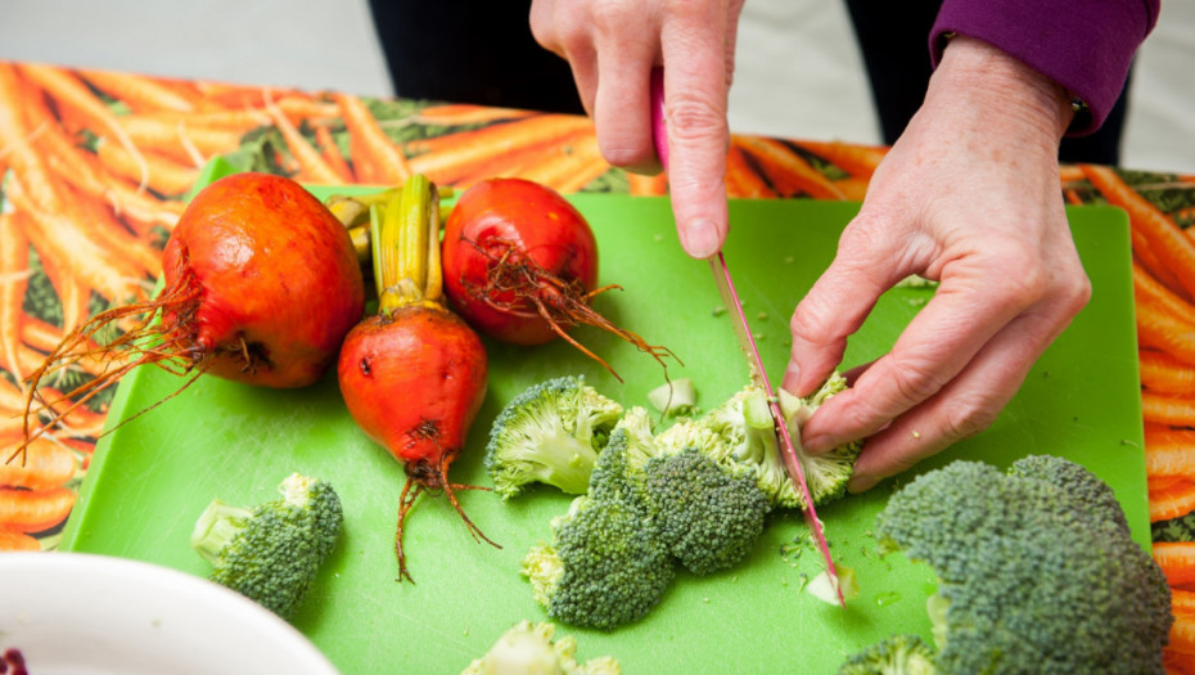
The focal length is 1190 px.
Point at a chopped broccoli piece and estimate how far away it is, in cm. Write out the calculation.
Position in the image: (1029, 570)
Endpoints: (893, 495), (1166, 642)
Size in pixels = sqrt((1166 - 893)^2 + (642 - 495)^2) = 310 px
True size: about 8.3 cm
Depth = focal length * true size / size in pixels = 1190 * 8.3 / 310 = 31.9 cm
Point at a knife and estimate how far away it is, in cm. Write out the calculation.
Position in the image: (744, 342)
Endpoints: (652, 72), (844, 604)
Size in pixels = sqrt((844 - 652)^2 + (604 - 72)^2) = 566 px
True size: about 19.1 cm
Depth = focal length * true size / size in pixels = 1190 * 19.1 / 566 = 40.2 cm
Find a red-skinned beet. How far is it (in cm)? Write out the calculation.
Position in the image: (414, 356)
Endpoints: (406, 183), (410, 576)
Size in pixels = sqrt((410 - 406)^2 + (576 - 183)^2) = 393 px
True size: about 13.0 cm
Depth = focal length * true size / size in pixels = 1190 * 13.0 / 393 = 39.4 cm
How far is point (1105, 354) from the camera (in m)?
0.434
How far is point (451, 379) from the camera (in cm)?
39.3
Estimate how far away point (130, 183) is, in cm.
50.9
